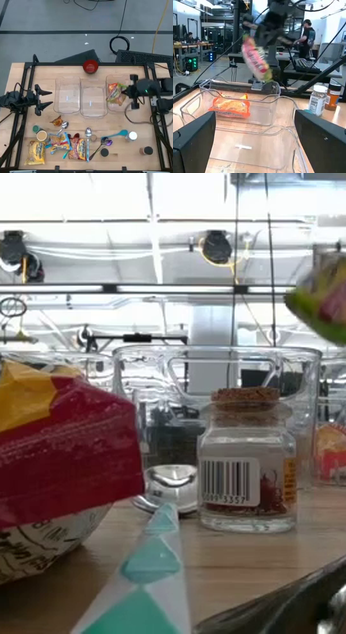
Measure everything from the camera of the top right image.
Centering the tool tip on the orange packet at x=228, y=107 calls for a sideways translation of 0.047 meters to the left.
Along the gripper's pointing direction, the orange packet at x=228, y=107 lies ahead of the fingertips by 0.358 meters.
